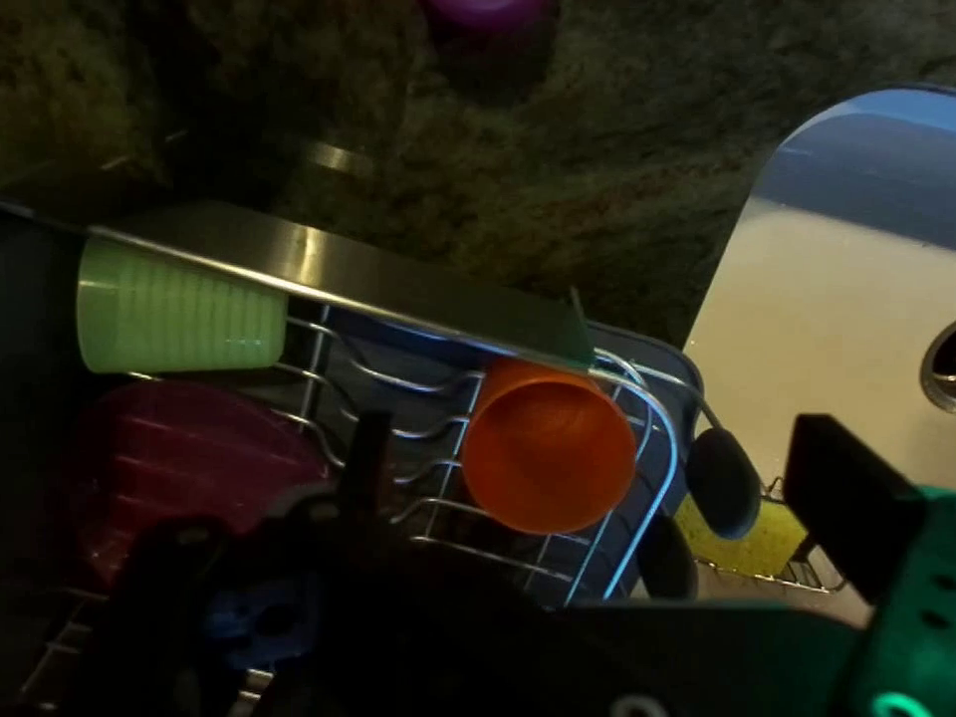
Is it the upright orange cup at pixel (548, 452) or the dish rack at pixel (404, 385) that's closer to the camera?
upright orange cup
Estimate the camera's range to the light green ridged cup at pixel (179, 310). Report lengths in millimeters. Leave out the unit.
325
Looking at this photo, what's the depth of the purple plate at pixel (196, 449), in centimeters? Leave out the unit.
43.3
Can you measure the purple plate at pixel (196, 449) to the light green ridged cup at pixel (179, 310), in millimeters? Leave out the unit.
135
